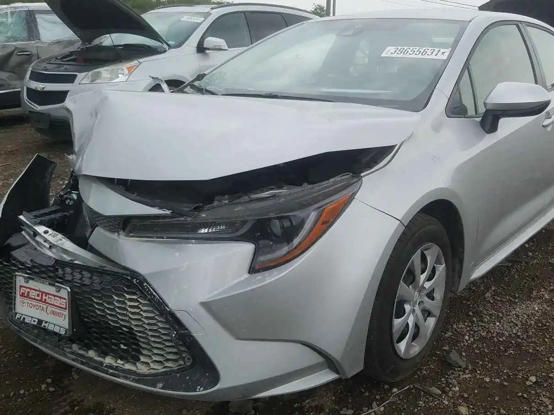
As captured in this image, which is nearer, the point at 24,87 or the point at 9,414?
the point at 9,414

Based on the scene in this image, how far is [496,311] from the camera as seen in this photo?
114 inches

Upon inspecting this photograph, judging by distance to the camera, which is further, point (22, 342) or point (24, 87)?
point (24, 87)

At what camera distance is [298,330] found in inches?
70.3

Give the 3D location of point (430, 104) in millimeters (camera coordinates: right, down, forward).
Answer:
(667, -448, 2356)

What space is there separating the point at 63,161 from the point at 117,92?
428 cm

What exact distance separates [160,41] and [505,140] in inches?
162

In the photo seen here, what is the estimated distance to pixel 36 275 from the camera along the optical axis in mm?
1999

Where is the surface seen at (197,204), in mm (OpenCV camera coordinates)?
(-270, -12, 1910)

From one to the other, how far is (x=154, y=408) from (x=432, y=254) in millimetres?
1280

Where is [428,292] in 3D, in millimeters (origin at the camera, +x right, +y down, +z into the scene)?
(639, 359, 2307)

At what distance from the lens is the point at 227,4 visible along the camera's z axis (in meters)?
6.85

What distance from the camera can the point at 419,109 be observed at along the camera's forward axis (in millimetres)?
2319

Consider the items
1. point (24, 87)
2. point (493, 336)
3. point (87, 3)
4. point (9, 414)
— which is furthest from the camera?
point (24, 87)

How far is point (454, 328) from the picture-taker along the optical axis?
9.00 ft

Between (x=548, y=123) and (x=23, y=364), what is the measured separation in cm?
299

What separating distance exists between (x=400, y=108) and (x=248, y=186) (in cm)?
82

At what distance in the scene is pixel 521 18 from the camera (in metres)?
3.37

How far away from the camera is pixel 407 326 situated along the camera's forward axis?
2216 millimetres

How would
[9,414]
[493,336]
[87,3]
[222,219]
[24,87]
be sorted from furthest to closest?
[24,87]
[87,3]
[493,336]
[9,414]
[222,219]

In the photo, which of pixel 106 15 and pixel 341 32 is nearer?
pixel 341 32

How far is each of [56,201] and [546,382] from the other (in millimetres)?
2290

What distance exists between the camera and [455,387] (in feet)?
7.49
